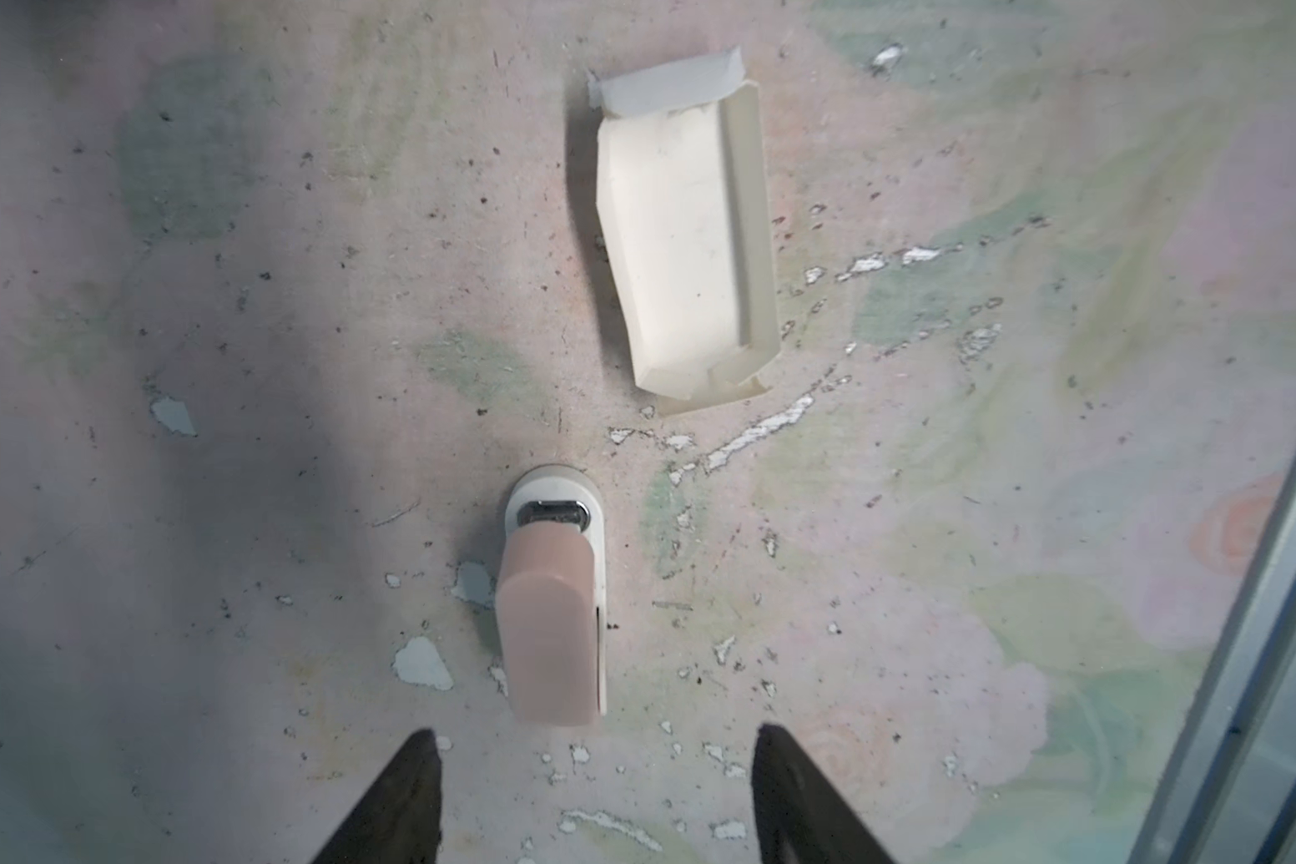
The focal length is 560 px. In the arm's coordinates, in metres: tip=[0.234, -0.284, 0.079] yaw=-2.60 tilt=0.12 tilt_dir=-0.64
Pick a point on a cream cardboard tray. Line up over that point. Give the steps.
Cream cardboard tray: at (680, 229)
Going straight down, the gripper lands at: (595, 616)
Error right in the picture: about 0.018 m
Error up in the picture: about 0.075 m
Picture right, in the arm's axes = (cos(yaw), sin(yaw)) = (cos(-2.60), sin(-2.60)) = (-0.857, -0.516)
Picture up, in the arm's axes = (-sin(yaw), cos(yaw)) = (0.516, -0.857)
Move = error right * picture right + error up * picture up = 0.018 * (-0.857, -0.516) + 0.075 * (0.516, -0.857) = (0.023, -0.074) m
Goal = tip + move = (0.234, -0.284) + (0.023, -0.074) = (0.257, -0.358) m
Distance to move = sqrt(0.023^2 + (-0.074)^2) = 0.077 m
Lined up to begin with (within 0.02 m)? 0.077 >= 0.02, so no
